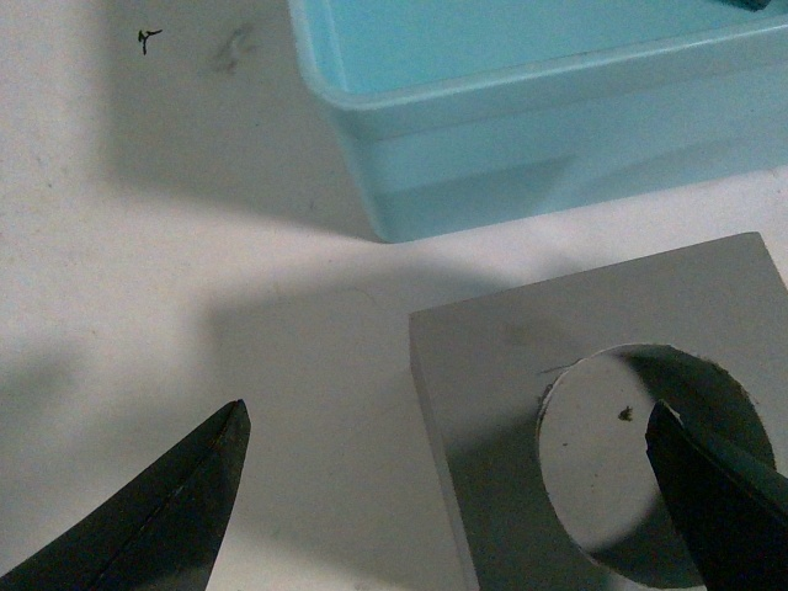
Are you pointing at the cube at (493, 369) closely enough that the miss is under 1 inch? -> Yes
